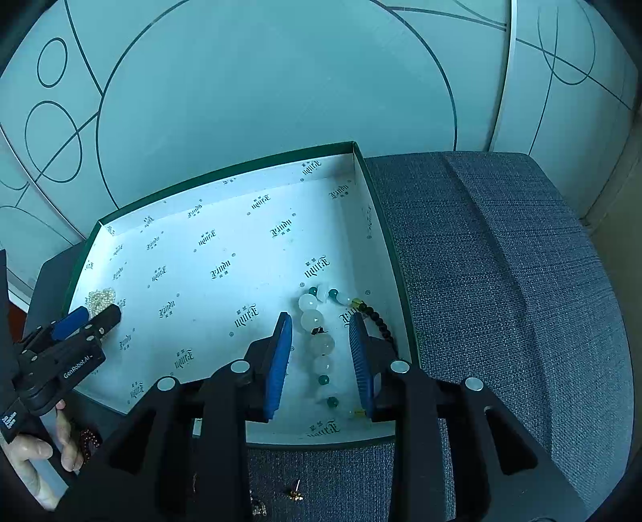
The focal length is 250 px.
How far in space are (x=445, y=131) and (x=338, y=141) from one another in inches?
5.41

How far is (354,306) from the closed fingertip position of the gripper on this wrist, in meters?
0.030

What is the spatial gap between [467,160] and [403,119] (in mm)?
85

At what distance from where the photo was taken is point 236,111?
8.34 inches

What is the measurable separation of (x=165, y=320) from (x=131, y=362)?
0.054m

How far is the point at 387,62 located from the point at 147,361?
34.4 cm

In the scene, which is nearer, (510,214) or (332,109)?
(510,214)

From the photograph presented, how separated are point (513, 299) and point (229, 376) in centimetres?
17.9

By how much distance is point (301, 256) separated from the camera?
0.180m

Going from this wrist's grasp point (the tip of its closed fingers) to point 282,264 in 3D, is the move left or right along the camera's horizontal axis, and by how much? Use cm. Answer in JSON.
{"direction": "left", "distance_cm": 3.0}

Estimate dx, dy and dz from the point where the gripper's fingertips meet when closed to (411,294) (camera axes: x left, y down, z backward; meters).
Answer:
(-0.058, -0.014, -0.024)

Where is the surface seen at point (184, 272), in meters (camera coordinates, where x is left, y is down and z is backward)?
(0.118, 0.011, -0.190)

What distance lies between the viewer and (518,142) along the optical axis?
9.97 inches

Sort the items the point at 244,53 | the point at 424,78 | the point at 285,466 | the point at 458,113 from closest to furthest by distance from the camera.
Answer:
1. the point at 285,466
2. the point at 244,53
3. the point at 424,78
4. the point at 458,113

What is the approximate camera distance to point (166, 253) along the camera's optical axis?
20.6 cm

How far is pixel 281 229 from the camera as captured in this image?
7.74 inches

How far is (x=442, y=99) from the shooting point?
0.695 feet

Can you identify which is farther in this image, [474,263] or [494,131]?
[494,131]

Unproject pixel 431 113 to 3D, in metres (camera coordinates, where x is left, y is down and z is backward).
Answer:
(-0.127, -0.169, -0.228)

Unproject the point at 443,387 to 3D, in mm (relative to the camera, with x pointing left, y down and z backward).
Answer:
(-42, 44, -70)

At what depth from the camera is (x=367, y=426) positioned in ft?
0.365

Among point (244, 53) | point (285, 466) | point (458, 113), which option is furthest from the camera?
point (458, 113)

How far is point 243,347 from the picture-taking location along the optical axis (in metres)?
0.149

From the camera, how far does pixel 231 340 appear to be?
0.153 metres

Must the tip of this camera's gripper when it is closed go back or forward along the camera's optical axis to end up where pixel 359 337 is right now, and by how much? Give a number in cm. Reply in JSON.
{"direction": "back", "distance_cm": 3.2}

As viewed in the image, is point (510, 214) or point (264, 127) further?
point (264, 127)

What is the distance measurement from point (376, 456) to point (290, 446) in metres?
0.054
